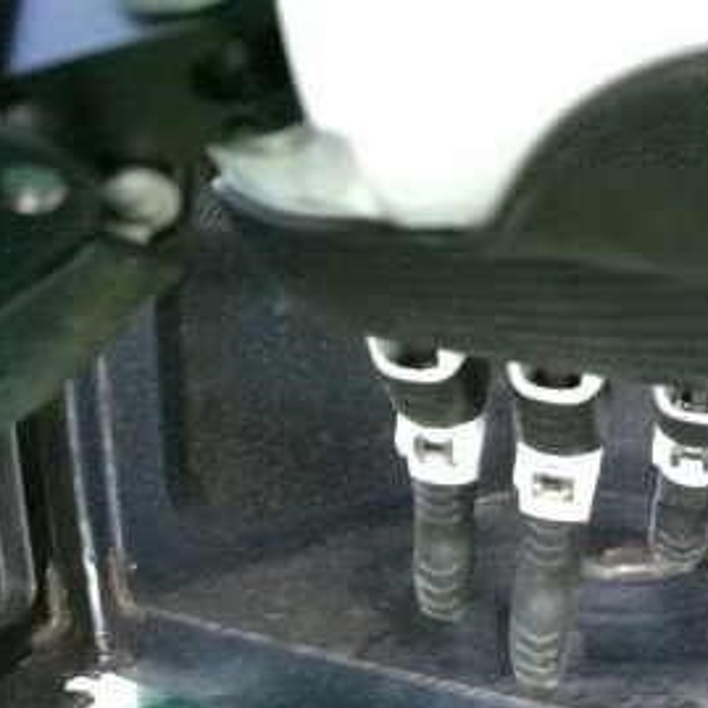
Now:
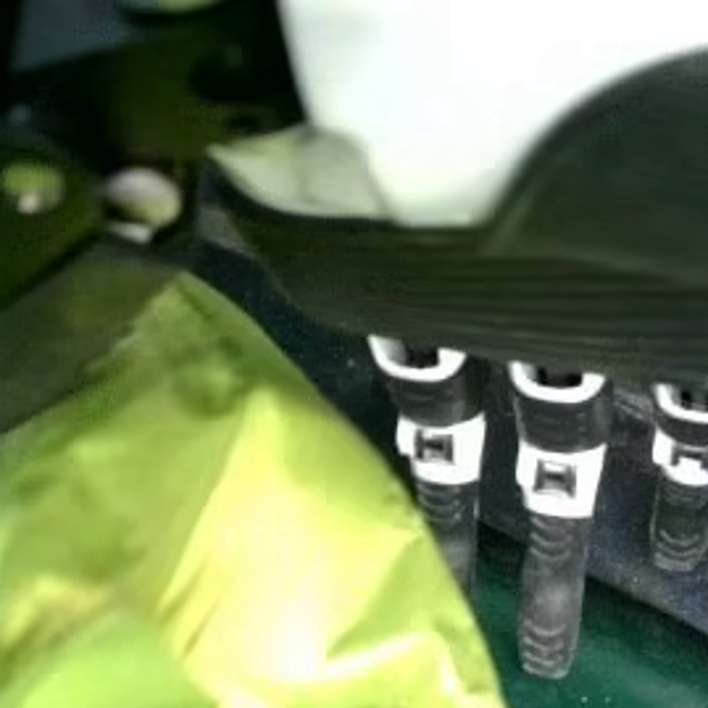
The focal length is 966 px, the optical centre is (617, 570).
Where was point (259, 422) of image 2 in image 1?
out of view
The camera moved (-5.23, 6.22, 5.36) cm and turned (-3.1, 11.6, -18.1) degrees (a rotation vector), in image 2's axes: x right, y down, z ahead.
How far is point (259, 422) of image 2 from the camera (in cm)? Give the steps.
Match in image 1: out of view, so can't triangulate
Depth by eye ≈ 7.9 cm
